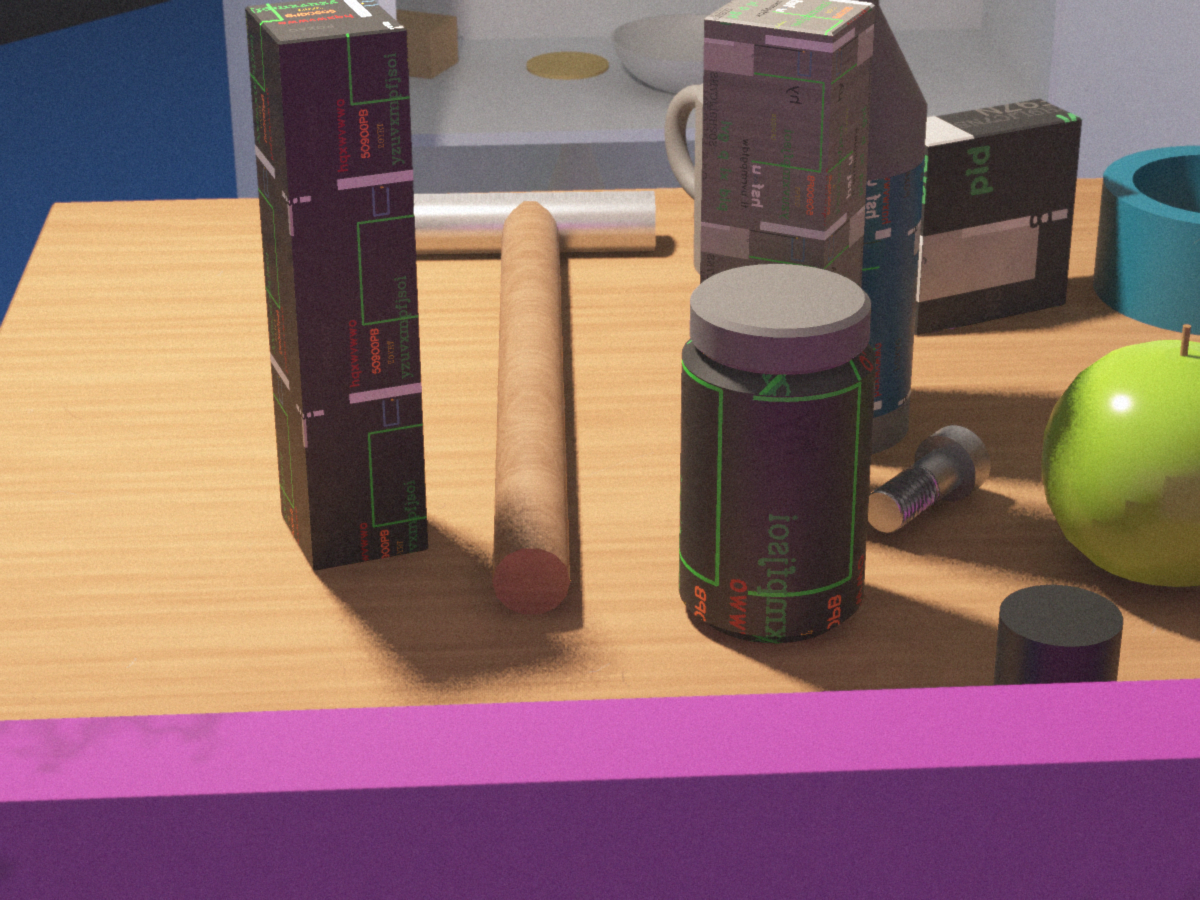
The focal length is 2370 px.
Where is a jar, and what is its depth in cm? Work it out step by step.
Position in the image: (775, 451)
Edges: (774, 642), (779, 264)
Apparent size = sqrt((779 - 774)^2 + (642 - 264)^2) = 378 px
Actual size: about 11.9 cm
Depth = focal length * actual size / apparent size = 2370 * 11.9 / 378 = 74.6 cm
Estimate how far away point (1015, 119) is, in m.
0.958
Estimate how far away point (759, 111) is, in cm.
76.3
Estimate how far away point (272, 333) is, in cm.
79.2
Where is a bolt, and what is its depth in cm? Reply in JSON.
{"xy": [931, 478], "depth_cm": 81.5}
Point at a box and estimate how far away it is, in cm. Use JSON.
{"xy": [340, 275], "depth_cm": 75.2}
